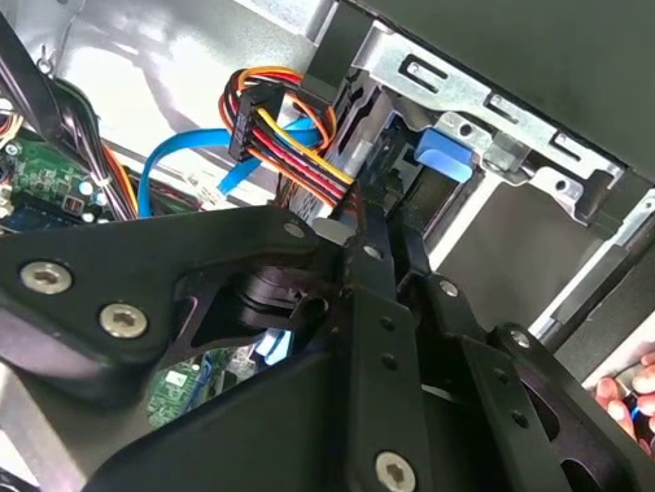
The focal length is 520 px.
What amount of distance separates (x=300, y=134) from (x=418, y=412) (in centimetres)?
15.7

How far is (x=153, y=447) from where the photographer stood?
0.206 feet

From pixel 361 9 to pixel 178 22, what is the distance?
0.628 ft

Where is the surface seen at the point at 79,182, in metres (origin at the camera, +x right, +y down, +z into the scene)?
(-0.144, -0.037, 0.301)

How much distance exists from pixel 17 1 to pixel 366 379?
0.747 ft

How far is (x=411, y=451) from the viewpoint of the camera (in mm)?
69

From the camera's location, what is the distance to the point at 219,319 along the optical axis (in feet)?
0.35

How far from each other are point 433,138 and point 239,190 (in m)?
0.19

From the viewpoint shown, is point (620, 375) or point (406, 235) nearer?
point (406, 235)

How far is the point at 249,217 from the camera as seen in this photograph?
0.11 meters

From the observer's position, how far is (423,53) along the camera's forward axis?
0.12m

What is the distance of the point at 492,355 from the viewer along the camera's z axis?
101 millimetres

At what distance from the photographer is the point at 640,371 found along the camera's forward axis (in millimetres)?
397

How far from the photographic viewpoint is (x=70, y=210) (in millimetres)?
303

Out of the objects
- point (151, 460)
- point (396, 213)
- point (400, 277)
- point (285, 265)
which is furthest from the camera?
point (396, 213)

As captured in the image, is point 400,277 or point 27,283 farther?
point 400,277

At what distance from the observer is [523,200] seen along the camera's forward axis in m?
0.24

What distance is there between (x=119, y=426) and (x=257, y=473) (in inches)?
0.80

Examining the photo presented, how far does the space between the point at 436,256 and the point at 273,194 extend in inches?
6.77

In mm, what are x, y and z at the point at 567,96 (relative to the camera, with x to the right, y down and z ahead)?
(60, -37, 126)

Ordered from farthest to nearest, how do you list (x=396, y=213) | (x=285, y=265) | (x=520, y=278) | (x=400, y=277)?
(x=520, y=278), (x=396, y=213), (x=400, y=277), (x=285, y=265)

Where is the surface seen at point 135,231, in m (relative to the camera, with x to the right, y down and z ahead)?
(-0.033, -0.002, 0.090)

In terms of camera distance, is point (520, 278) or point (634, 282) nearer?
point (634, 282)
